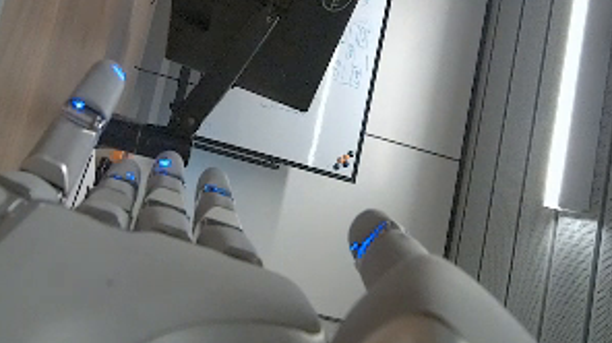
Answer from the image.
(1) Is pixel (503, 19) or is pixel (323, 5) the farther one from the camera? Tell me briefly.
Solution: Between pixel (503, 19) and pixel (323, 5), the greater distance from the camera belongs to pixel (503, 19).
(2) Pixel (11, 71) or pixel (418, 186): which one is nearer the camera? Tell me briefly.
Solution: Between pixel (11, 71) and pixel (418, 186), the lens is nearest to pixel (11, 71).
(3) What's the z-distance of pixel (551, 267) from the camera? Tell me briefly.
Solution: Looking through the camera, pixel (551, 267) is about 5.9 feet away.
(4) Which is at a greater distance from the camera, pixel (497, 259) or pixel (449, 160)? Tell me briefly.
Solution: Between pixel (497, 259) and pixel (449, 160), the more distant from the lens is pixel (449, 160).
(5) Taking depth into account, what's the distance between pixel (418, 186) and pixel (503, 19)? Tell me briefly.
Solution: The estimated distance from pixel (503, 19) to pixel (418, 186) is 2.9 feet.
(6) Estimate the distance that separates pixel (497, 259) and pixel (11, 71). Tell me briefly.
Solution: Measured in 3D, the distance from pixel (497, 259) to pixel (11, 71) is 6.9 feet.
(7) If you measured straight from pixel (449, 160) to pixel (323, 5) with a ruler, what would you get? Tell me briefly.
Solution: A straight line from pixel (449, 160) to pixel (323, 5) would be 5.5 feet long.
